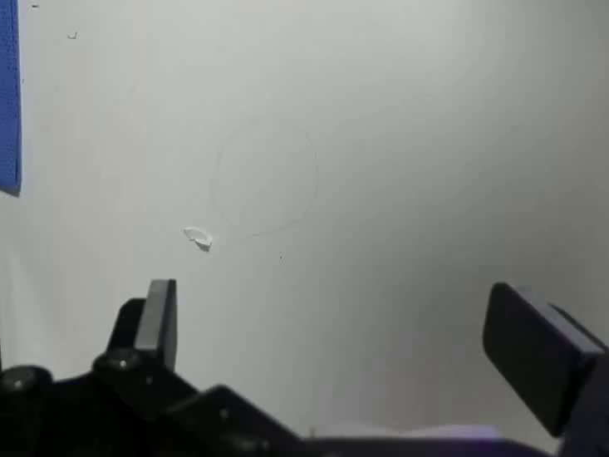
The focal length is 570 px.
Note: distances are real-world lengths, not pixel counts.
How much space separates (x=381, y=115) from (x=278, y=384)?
0.790ft

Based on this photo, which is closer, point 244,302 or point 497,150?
point 497,150

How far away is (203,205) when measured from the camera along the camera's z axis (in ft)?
1.468

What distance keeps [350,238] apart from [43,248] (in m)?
0.267

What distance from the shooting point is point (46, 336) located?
1.665 feet

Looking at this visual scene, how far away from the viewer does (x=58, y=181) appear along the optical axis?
455 mm

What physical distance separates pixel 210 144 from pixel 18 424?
35.5cm

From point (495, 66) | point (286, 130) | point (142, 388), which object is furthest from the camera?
point (286, 130)

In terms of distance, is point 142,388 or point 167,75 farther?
point 167,75

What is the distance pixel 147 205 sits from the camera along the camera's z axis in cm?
45.3

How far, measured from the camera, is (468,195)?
0.424m

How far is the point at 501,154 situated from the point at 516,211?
0.140ft

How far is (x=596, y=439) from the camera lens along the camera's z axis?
0.091 metres

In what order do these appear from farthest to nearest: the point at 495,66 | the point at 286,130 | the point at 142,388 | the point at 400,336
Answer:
the point at 400,336 > the point at 286,130 > the point at 495,66 > the point at 142,388

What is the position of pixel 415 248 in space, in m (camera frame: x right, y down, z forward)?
(0.081, 0.015, 0.441)

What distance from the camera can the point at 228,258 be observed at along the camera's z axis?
0.461 m

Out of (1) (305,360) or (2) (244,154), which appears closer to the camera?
(2) (244,154)

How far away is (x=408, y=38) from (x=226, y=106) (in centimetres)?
13.3

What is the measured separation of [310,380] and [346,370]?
32 mm

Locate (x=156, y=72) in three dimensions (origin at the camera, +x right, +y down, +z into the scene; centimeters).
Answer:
(-11.1, -11.8, 41.7)

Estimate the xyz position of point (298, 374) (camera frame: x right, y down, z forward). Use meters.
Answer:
(-0.006, 0.124, 0.488)

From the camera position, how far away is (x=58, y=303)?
0.494 meters

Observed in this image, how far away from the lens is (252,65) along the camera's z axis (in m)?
0.409
